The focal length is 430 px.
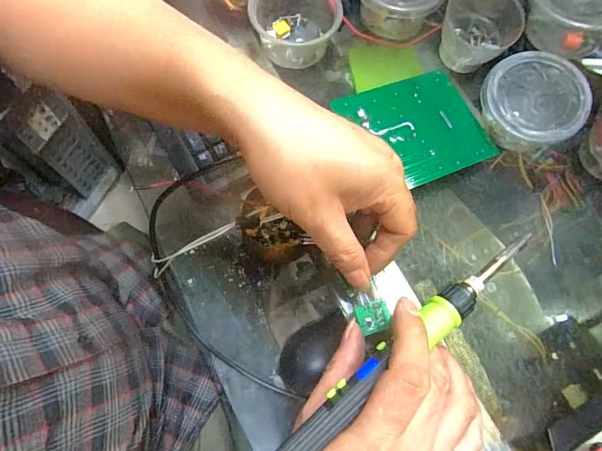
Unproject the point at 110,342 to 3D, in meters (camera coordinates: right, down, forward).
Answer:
(-0.154, 0.095, 0.344)

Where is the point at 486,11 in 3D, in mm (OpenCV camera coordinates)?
(172, -198, 395)

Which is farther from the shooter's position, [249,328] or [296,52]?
[249,328]

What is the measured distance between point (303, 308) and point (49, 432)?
0.773ft

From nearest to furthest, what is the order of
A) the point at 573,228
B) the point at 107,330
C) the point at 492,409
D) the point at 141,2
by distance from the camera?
the point at 141,2, the point at 492,409, the point at 107,330, the point at 573,228

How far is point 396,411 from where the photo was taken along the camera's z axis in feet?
0.73

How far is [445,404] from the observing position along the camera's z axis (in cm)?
25.2

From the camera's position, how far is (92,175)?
1.16m

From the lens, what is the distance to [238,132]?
0.24 m

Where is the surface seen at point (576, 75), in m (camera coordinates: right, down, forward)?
(0.219, -0.119, 0.340)

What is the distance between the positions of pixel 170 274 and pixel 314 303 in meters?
0.15

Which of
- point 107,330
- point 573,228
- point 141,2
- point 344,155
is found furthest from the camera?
point 573,228

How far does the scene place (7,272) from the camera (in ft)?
0.97

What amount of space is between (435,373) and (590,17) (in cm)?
28.1

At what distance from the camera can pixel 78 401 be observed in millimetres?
299

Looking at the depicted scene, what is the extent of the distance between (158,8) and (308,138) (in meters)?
0.13

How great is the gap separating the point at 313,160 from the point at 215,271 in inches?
9.62

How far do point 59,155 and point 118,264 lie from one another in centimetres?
66.4

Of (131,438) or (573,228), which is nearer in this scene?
(131,438)

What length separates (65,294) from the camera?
0.34 meters

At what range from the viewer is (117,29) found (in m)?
0.26

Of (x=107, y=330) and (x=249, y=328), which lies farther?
(x=249, y=328)

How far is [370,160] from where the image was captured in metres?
0.25
